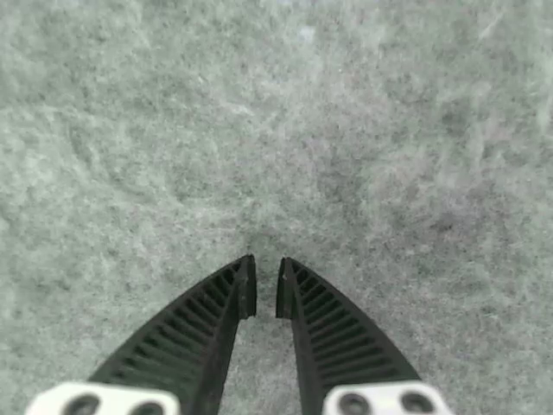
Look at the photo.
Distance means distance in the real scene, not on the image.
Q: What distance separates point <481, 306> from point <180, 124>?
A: approx. 122 mm
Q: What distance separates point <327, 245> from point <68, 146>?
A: approx. 89 mm
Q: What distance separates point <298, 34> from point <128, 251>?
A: approx. 90 mm
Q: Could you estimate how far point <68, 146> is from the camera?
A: approx. 123 mm
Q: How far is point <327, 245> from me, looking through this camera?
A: approx. 133 mm
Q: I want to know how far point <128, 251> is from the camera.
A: approx. 127 mm
